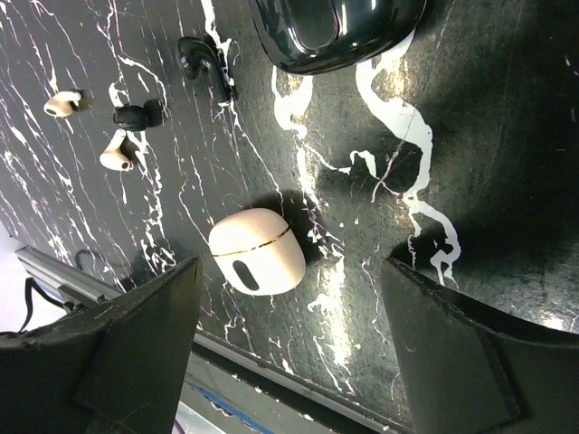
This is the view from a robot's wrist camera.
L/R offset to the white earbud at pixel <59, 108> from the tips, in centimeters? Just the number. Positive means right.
-15.9
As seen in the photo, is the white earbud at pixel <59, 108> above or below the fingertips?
above
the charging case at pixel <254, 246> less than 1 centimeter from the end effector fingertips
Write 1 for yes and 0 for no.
0
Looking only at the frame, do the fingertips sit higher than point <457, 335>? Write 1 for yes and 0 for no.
1
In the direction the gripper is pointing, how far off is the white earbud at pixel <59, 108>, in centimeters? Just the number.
13.5
